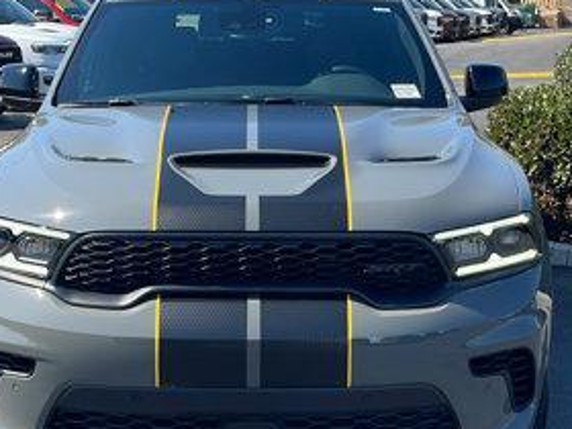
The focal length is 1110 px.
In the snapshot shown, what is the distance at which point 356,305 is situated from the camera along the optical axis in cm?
325

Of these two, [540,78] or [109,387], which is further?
[540,78]

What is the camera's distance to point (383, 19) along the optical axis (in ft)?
16.8

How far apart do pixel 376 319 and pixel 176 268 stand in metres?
0.61

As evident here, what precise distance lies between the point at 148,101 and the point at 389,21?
4.18ft

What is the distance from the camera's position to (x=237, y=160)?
363 cm

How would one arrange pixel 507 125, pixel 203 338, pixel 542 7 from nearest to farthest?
pixel 203 338, pixel 507 125, pixel 542 7

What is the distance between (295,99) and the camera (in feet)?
14.7

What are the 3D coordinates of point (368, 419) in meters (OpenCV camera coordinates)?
(0.24, 0.61, 3.27)

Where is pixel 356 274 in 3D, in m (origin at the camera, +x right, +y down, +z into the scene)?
(0.21, 0.18, 3.31)

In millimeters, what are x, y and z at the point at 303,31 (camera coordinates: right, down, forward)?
(76, -810, 4926)

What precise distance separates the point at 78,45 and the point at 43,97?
0.29m

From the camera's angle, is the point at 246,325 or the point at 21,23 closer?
the point at 246,325

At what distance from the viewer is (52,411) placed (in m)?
3.27

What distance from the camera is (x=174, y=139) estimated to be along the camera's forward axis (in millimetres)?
3770

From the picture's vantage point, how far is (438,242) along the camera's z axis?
3.37 meters

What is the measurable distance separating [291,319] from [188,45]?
2.01 meters

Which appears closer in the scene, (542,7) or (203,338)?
(203,338)

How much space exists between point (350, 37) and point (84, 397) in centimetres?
234

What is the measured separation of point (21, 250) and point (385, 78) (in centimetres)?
196

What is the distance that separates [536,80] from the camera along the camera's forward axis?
73.2ft

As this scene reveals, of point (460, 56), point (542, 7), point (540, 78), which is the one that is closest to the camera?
point (540, 78)

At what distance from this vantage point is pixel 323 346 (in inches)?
125
